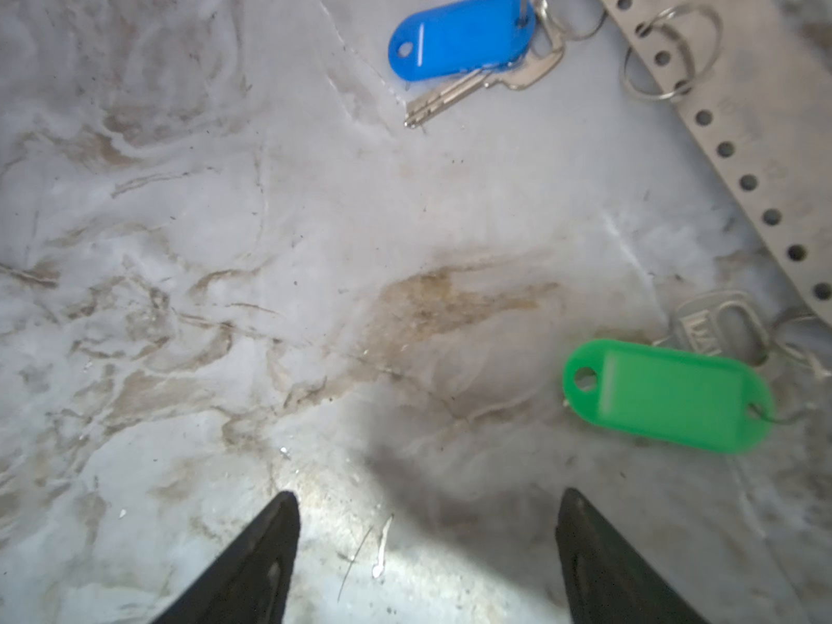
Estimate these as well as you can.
the blue-tagged key at (477, 86) in-plane TCP correction:
1.8 cm to the right, 9.7 cm up
the green-tagged key at (715, 324) offset left or right of the gripper:
7.9 cm to the right
Camera frame vertical offset sign from the gripper's centerline for the green tag at (666, 394):
up
estimated depth of the green-tagged key at (715, 324):
9.4 cm
